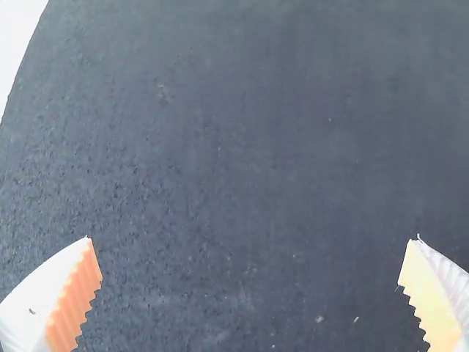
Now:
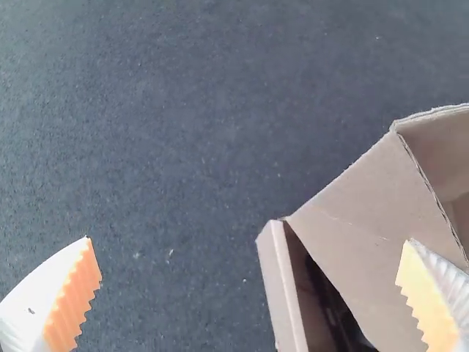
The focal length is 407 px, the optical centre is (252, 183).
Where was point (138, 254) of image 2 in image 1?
[320, 315]
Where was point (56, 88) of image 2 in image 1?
[234, 123]
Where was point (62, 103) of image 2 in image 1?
[243, 141]
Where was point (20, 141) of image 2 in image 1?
[184, 168]
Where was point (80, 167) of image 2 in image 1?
[264, 214]
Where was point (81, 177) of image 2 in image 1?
[264, 224]
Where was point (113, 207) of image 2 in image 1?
[299, 263]
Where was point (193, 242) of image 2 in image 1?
[379, 309]
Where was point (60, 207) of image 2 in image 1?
[233, 252]
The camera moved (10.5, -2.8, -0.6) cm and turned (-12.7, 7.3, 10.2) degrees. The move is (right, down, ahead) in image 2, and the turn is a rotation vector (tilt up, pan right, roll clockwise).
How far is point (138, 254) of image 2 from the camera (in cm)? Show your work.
Match in image 1: (320, 315)
Lens distortion: too large to triangulate
Depth by eye ≈ 27.9 cm
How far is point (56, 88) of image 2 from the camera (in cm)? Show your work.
Match in image 1: (234, 123)
Lens distortion: too large to triangulate
Depth by eye ≈ 31.1 cm
